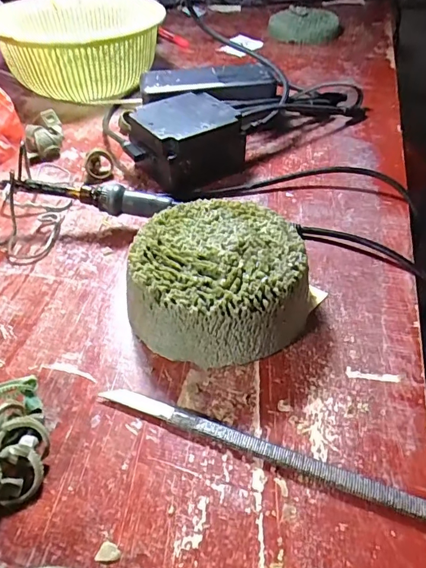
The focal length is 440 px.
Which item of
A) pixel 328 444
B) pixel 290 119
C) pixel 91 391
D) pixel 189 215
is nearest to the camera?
pixel 328 444

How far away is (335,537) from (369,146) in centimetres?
34.7

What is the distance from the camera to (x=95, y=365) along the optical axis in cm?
24.9

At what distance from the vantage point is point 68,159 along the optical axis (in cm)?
42.1

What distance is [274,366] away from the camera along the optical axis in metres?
0.24

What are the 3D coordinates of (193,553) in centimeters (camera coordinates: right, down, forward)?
(-0.8, 10.9, 18.1)

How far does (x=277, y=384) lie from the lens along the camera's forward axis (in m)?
0.24

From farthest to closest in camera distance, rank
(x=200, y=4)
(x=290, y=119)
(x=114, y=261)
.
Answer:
(x=200, y=4) → (x=290, y=119) → (x=114, y=261)

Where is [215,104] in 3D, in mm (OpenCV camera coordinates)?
(2, -155, 380)

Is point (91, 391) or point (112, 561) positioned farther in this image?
point (91, 391)

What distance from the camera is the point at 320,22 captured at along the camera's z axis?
2.081 feet

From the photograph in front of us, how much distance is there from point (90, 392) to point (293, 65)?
1.699 feet

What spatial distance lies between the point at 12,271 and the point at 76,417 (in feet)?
0.43

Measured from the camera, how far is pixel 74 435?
21.9cm

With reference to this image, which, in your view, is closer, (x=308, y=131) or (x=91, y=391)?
(x=91, y=391)

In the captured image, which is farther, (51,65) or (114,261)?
(51,65)

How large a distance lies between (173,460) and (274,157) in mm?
290

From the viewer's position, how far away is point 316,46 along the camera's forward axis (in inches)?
23.96

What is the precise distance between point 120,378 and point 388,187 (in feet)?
0.85

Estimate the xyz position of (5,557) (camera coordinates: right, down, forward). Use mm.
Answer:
(-84, 111, 182)

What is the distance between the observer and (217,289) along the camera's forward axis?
8.97 inches

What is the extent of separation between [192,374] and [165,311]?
40mm

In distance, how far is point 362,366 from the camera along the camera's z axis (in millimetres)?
242
